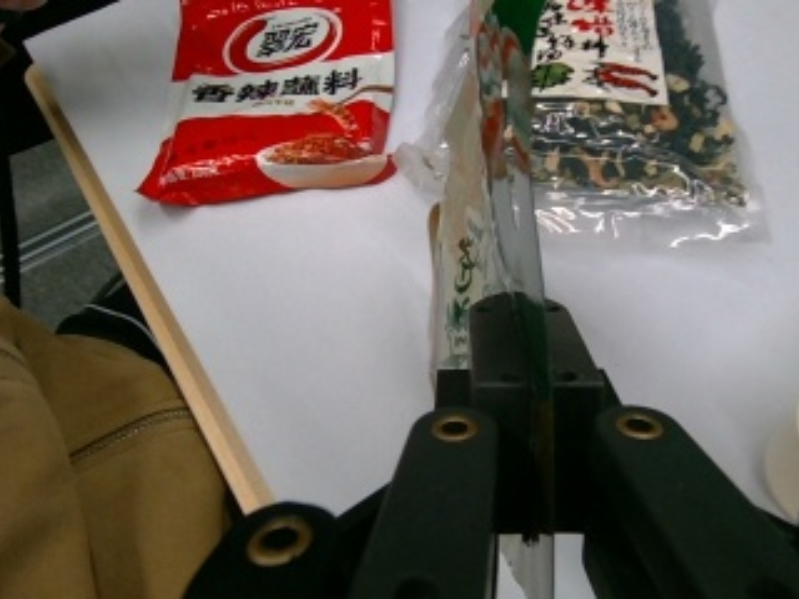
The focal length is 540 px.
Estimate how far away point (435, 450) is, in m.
0.066
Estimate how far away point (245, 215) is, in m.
0.311
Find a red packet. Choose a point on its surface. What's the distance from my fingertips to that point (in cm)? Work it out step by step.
Where the fingertips would meet: at (511, 341), depth ≈ 11.2 cm
Red packet: at (283, 73), depth ≈ 36.7 cm
Forward = object depth - fingertip depth = 36.7 - 11.2 = 25.5 cm
Right of the fingertips ≈ -13.4 cm
Down from the fingertips ≈ -16.3 cm
Straight-line distance = √(forward² + right² + down²) = √(25.5² + (-13.4)² + (-16.3)²) = 33.1 cm
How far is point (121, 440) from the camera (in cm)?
25.4
